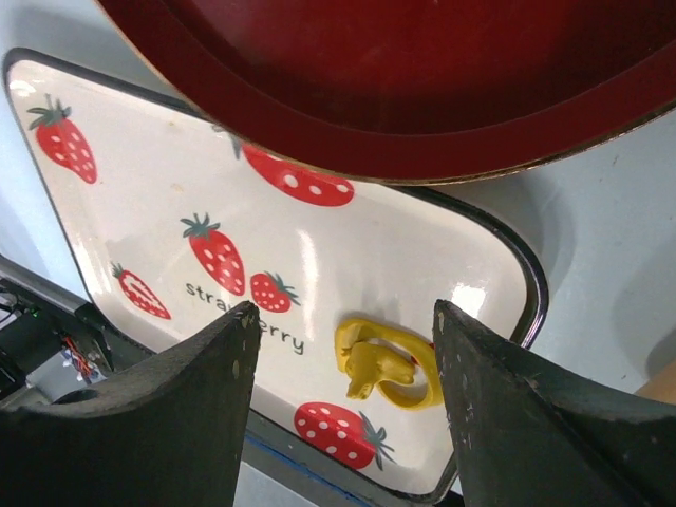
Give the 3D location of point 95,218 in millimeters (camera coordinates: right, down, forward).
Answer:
(-196, -29, 369)

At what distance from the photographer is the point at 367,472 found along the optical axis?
35.1 cm

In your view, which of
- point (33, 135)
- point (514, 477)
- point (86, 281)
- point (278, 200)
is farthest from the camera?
point (86, 281)

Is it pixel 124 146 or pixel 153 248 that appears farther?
pixel 153 248

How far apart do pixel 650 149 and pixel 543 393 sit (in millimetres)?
118

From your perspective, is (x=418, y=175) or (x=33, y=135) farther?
(x=33, y=135)

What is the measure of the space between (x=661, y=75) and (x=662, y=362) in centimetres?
12.3

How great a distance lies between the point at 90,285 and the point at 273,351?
0.697ft

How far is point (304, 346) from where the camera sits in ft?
1.04

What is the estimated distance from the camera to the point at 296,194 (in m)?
0.24

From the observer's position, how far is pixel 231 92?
0.21 meters

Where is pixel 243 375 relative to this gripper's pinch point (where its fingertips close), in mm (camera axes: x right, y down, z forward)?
(-28, 15, -26)

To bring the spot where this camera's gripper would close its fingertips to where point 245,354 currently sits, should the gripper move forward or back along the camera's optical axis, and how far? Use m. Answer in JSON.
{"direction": "back", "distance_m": 0.024}

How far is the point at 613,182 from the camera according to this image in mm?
159

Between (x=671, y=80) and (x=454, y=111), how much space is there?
0.07 meters

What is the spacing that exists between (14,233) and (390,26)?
19.45 inches

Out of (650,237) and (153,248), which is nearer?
(650,237)

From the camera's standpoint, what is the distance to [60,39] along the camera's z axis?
0.893 ft

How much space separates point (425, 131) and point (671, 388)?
131mm

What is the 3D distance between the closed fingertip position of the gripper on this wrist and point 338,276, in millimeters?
109

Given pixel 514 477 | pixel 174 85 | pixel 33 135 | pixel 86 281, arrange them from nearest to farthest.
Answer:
pixel 514 477, pixel 174 85, pixel 33 135, pixel 86 281

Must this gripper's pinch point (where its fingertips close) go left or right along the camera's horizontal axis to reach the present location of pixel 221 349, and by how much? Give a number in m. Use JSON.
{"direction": "left", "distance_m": 0.029}

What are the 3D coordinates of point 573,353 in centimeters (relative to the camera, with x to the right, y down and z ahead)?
(10.9, 4.6, 20.8)

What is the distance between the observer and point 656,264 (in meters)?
0.17

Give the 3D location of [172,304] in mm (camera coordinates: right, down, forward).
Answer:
(-140, 43, 386)

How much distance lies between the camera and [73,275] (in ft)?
1.55

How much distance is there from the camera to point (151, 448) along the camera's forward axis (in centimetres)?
6.6
